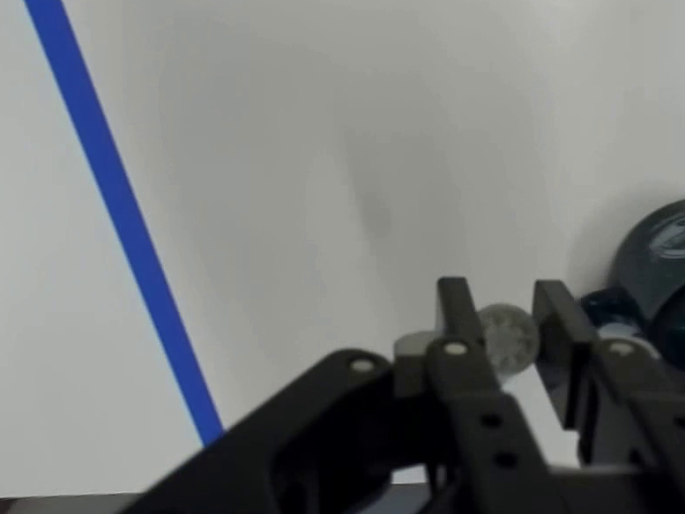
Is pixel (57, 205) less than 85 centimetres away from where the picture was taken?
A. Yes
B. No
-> A. Yes
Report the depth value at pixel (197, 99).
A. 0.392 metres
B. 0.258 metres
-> A. 0.392 metres
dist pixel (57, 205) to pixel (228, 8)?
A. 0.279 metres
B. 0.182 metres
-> B. 0.182 metres
